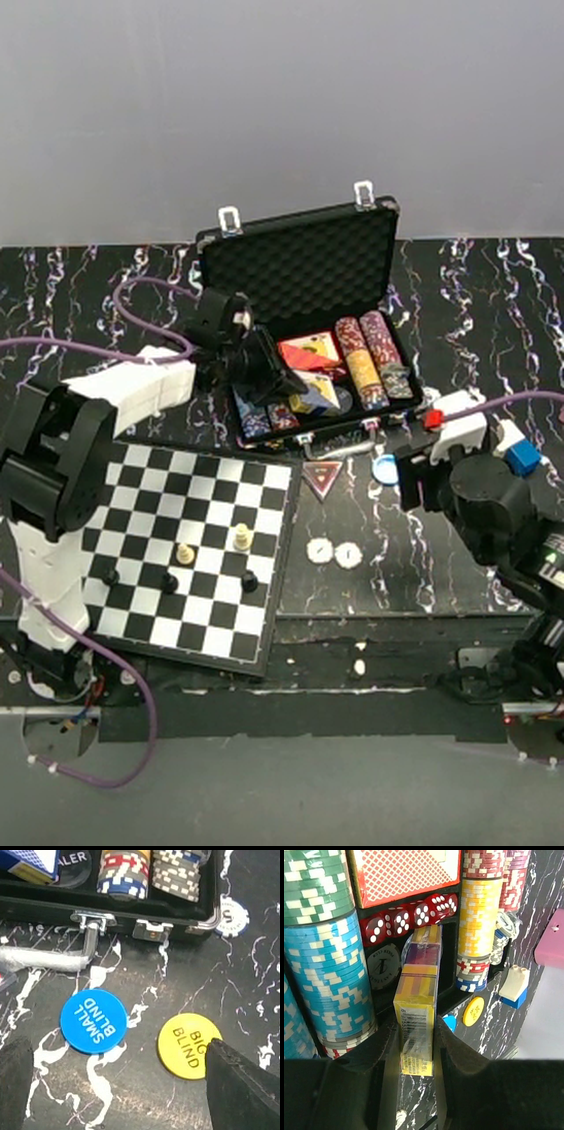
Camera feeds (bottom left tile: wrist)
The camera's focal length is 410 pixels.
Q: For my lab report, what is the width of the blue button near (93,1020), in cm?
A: 5.0 centimeters
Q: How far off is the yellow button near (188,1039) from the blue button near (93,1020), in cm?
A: 7.4 centimeters
